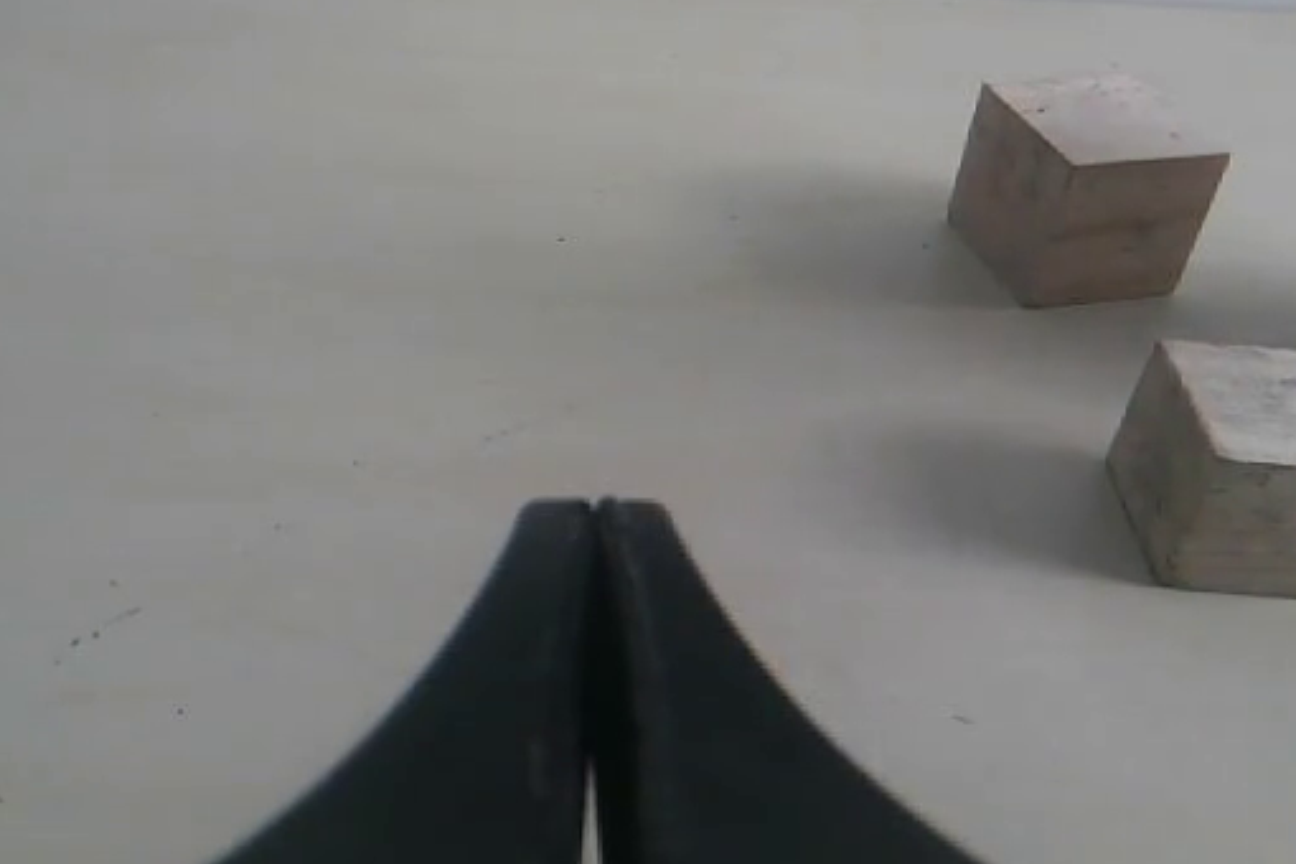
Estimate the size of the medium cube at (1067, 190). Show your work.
Actual size ≈ 9.1 cm
Edges: (952, 200), (1218, 179)
Apparent size = sqrt((1218 - 952)^2 + (200 - 179)^2) = 267 px
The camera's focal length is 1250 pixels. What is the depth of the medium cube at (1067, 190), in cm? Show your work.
Distance from the camera = focal length * actual size / apparent size = 1250 * 9.1 / 267 = 42.6 cm
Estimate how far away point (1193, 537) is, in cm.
32.0
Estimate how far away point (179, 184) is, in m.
0.487
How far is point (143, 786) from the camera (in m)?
0.284
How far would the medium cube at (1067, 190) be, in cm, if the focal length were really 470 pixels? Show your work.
Distance from the camera = focal length * actual size / apparent size = 470 * 9.1 / 267 = 16.0 cm
